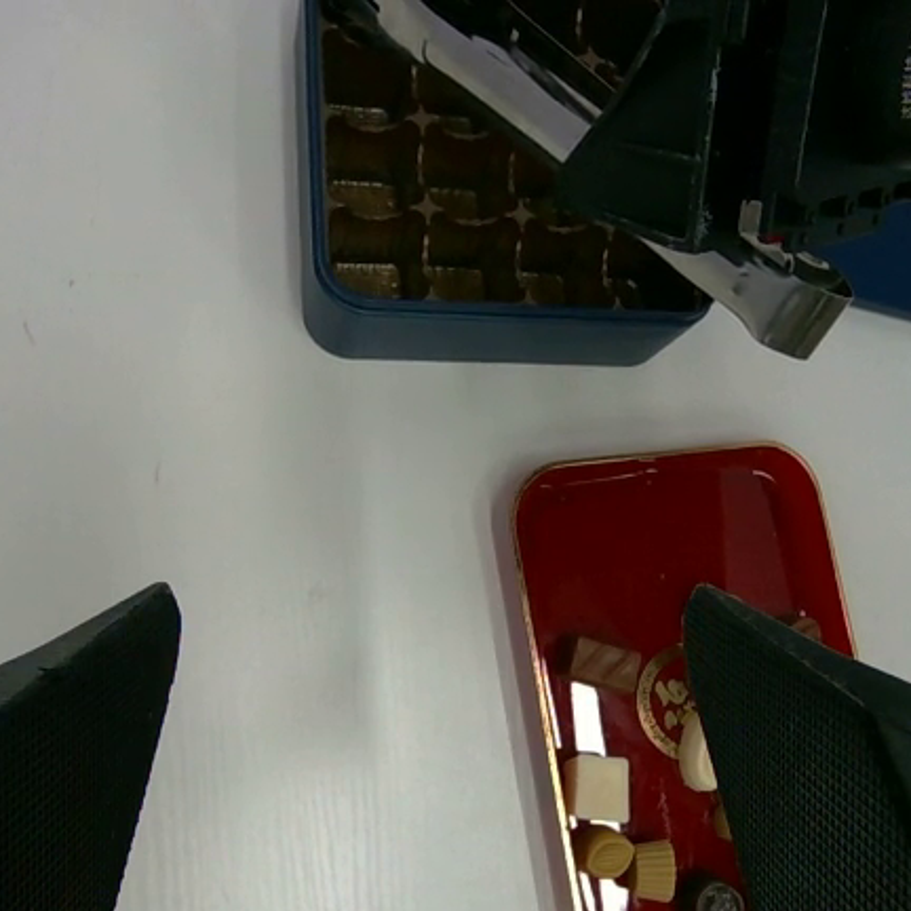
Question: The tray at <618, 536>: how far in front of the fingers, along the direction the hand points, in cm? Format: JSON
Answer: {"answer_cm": 16.3}

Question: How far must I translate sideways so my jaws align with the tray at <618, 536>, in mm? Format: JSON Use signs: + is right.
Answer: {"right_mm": 86}

